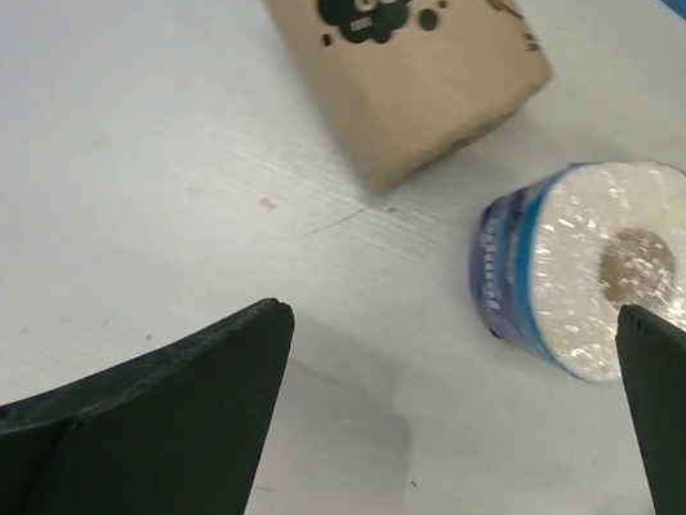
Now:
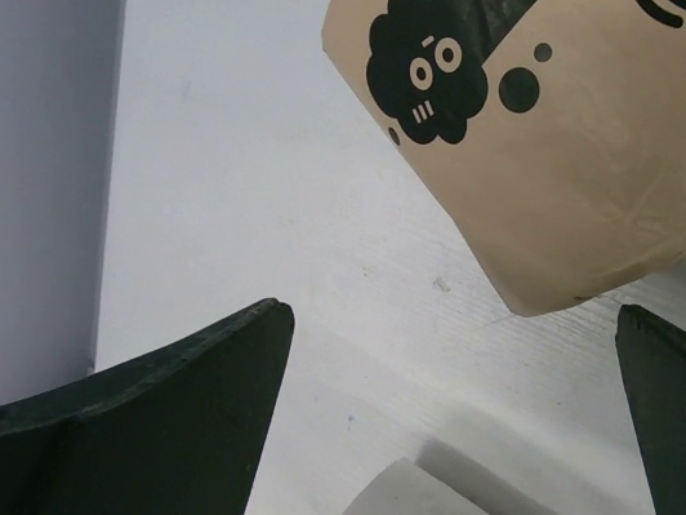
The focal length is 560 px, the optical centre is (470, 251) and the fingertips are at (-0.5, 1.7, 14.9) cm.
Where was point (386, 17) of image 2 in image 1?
out of view
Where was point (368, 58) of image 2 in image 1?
out of view
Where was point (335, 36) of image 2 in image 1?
out of view
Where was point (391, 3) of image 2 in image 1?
out of view
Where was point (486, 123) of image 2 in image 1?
[404, 34]
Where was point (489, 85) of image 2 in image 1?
[409, 14]
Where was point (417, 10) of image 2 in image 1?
out of view
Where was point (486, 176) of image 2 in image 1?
[397, 63]
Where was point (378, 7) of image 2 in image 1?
out of view
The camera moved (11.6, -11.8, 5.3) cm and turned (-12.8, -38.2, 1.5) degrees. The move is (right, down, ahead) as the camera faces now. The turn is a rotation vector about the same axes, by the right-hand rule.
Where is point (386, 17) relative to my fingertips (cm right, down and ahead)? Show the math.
Same point in image 1: out of view, so can't triangulate
Depth ≈ 14.3 cm
Right of the camera = (x − centre x) × depth / focal length = (386 − 470) × 14.3 / 560 = -2.1 cm
Down from the camera = (y − centre y) × depth / focal length = (17 − 251) × 14.3 / 560 = -6.0 cm
Offset = (right, down, depth) − fingertips = (-2.1, -6.0, 14.3) − (-0.5, 1.7, 14.9) = (-1.6, -7.7, -0.6) cm
Would closing now pinch that exact spot? no
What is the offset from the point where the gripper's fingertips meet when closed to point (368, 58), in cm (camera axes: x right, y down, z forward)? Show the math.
Same point in image 1: out of view, so can't triangulate
Depth ≈ 15.3 cm
Right of the camera = (x − centre x) × depth / focal length = (368 − 470) × 15.3 / 560 = -2.8 cm
Down from the camera = (y − centre y) × depth / focal length = (58 − 251) × 15.3 / 560 = -5.3 cm
Offset = (right, down, depth) − fingertips = (-2.8, -5.3, 15.3) − (-0.5, 1.7, 14.9) = (-2.3, -7.0, 0.4) cm
Would closing now pinch that exact spot? no
